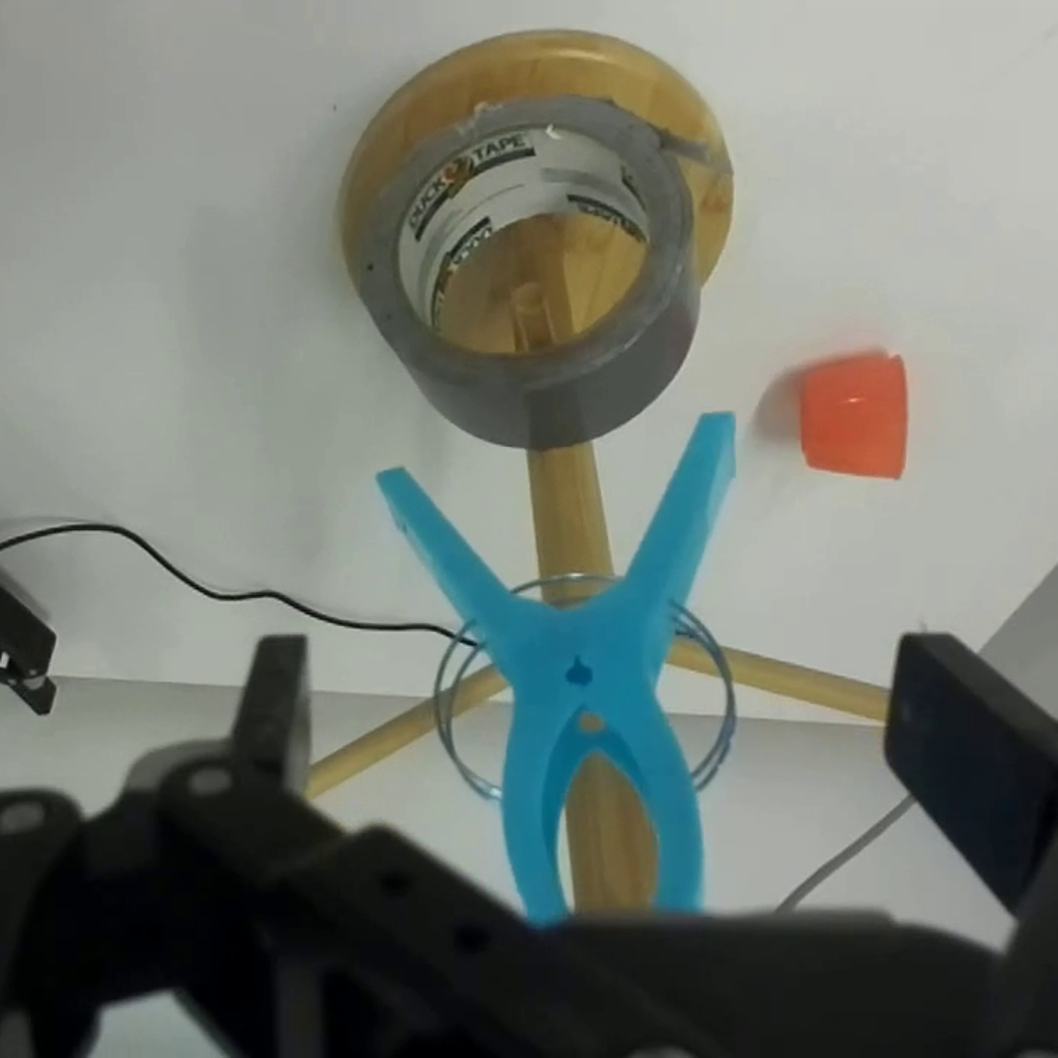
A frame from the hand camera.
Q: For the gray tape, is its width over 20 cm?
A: Nope.
